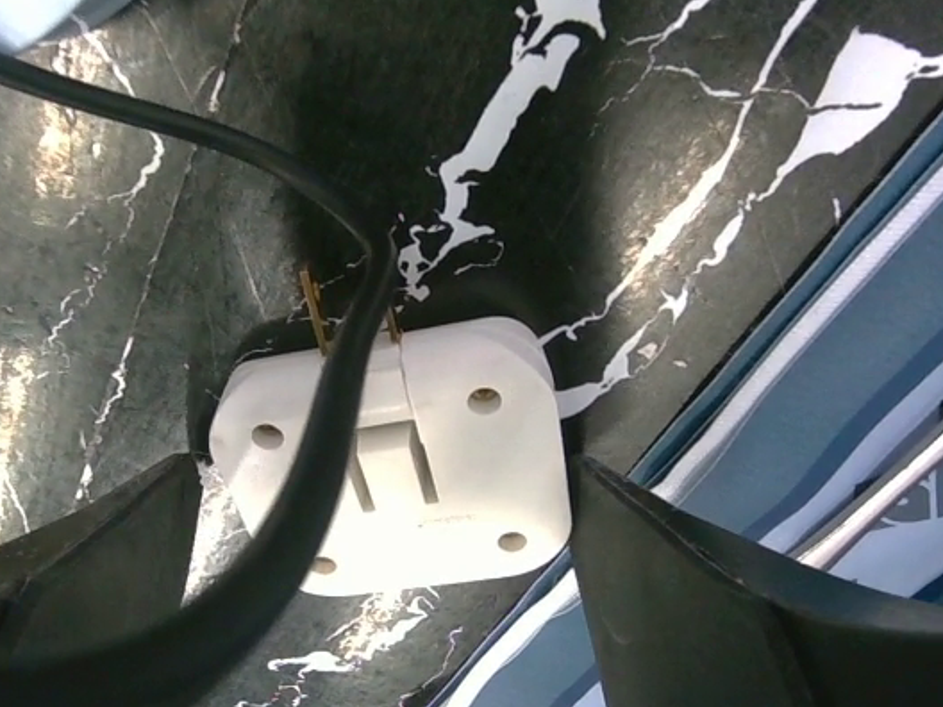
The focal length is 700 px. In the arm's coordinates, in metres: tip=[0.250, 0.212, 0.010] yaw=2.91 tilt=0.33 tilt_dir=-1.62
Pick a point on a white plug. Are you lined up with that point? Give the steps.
White plug: pixel (454, 497)
Going straight down, the gripper lands at: (379, 470)
Error right in the picture ~ 0.016 m
Error up in the picture ~ 0.008 m (measured in the arm's xy plane; from this camera angle, the point appears below the landing spot)
Picture right, in the arm's axes = (cos(yaw), sin(yaw)) = (cos(2.91), sin(2.91)) = (-0.973, 0.230)
Picture up, in the arm's axes = (-sin(yaw), cos(yaw)) = (-0.230, -0.973)
Move = error right * picture right + error up * picture up = 0.016 * (-0.973, 0.230) + 0.008 * (-0.230, -0.973) = (-0.017, -0.004) m
Goal = tip + move = (0.250, 0.212) + (-0.017, -0.004) = (0.233, 0.208) m
Length of the move = sqrt((-0.017)**2 + (-0.004)**2) = 0.017 m
Lined up (within 0.02 m)? 0.017 < 0.02, so yes
